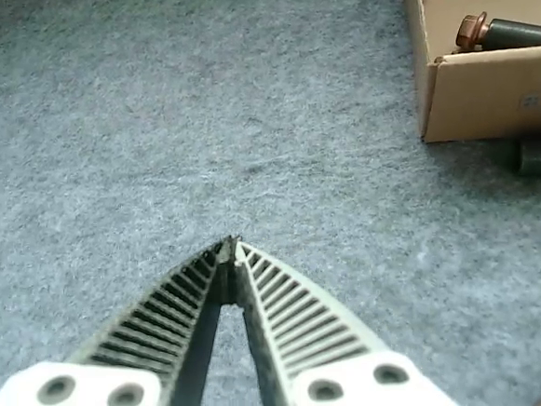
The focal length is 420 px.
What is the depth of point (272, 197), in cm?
20.8
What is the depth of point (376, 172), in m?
0.200
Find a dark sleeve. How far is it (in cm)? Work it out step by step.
Location: (536, 155)
Endpoints: (536, 138), (536, 174)
Size in pixels = 174 - 138 = 36 px
Physical size: about 1.5 cm
Distance from the camera = focal length * physical size / size in pixels = 420 * 1.5 / 36 = 17.5 cm
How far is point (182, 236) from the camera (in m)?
0.210
